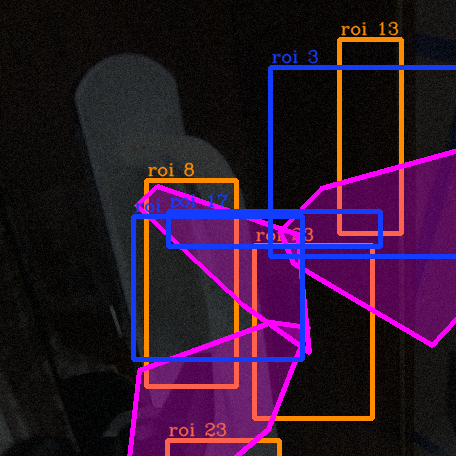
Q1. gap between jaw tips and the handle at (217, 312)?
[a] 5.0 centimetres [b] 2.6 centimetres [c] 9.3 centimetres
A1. a

